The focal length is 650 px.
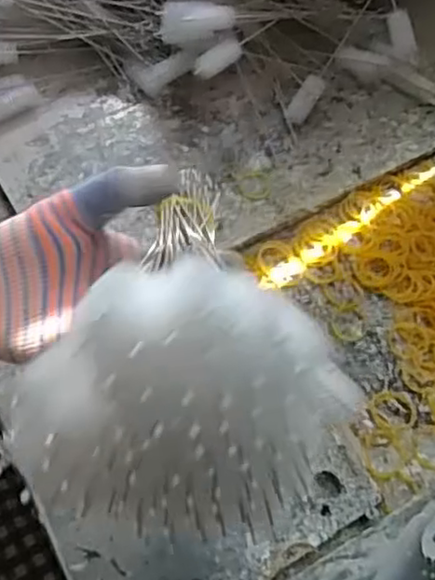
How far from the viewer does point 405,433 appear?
46.0cm

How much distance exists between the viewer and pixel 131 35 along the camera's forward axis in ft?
1.90

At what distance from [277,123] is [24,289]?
12.91 inches

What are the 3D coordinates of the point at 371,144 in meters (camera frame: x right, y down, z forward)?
(0.135, -0.131, 0.578)

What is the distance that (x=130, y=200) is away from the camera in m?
0.33

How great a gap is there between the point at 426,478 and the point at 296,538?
0.10 m

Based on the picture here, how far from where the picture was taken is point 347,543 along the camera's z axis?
0.42 meters

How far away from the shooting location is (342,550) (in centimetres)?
41.4

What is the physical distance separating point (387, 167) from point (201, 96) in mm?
180

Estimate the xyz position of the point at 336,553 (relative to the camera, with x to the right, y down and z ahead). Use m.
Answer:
(0.070, 0.155, 0.412)

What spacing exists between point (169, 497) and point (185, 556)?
140 millimetres

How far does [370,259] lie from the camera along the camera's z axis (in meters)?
0.53

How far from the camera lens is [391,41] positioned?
0.60m

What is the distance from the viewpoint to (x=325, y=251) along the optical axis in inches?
20.75

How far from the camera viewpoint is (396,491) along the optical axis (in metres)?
0.44

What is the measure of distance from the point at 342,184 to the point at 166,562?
32.3 centimetres

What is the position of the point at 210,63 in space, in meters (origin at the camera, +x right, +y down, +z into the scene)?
(-0.006, -0.185, 0.519)

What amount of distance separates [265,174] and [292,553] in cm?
29.2
